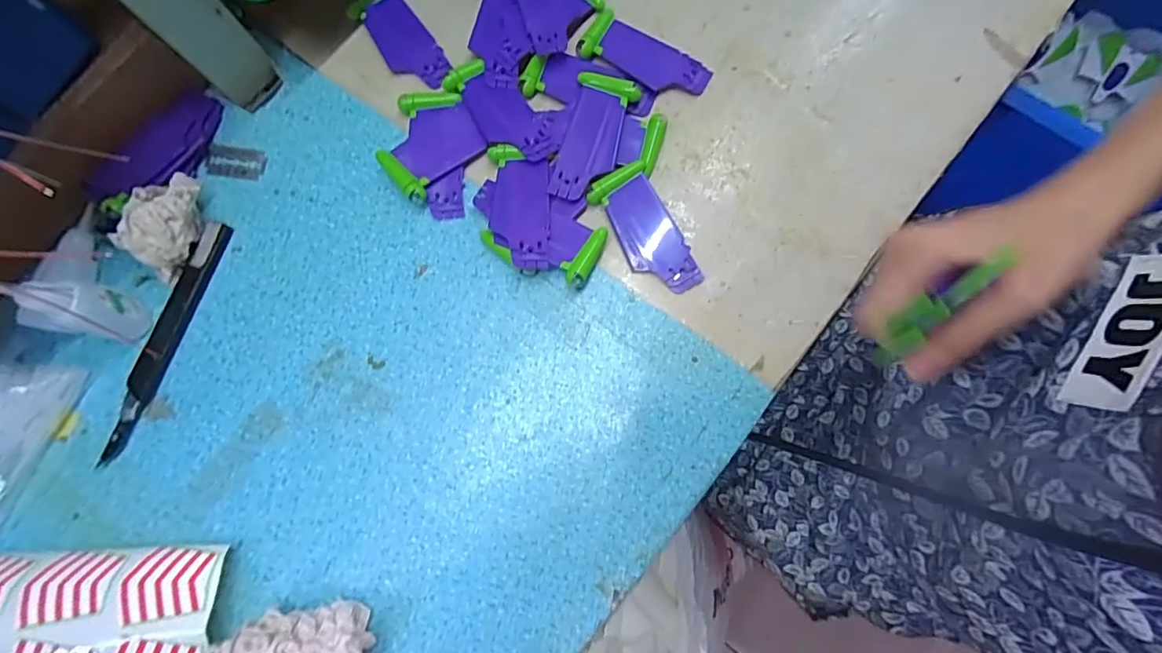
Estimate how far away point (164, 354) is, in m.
0.327
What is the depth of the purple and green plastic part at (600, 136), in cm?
34.3
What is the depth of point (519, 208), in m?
0.330
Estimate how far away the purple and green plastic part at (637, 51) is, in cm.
36.2
